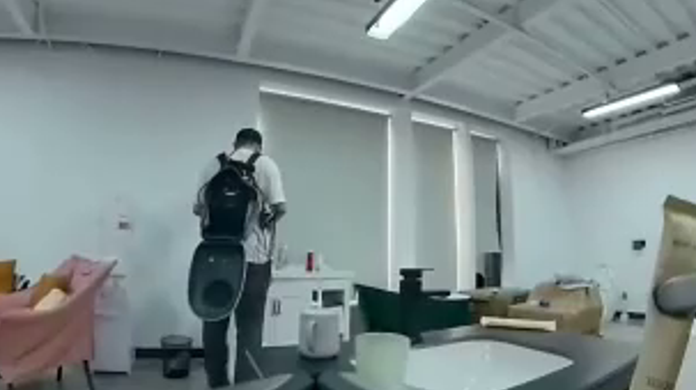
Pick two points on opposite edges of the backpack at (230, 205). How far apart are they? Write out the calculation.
Actual size ~ 50.6 cm
Edges: (230, 157), (230, 239)
Apparent size = 239 - 157 = 82 px
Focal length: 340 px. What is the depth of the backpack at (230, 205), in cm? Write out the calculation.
Depth = focal length * actual size / apparent size = 340 * 50.6 / 82 = 209.8 cm
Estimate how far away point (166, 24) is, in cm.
276.9
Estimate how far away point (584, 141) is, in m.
4.41
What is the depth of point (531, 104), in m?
4.08
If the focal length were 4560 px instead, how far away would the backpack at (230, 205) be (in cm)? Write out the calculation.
Depth = focal length * actual size / apparent size = 4560 * 50.6 / 82 = 2813.9 cm
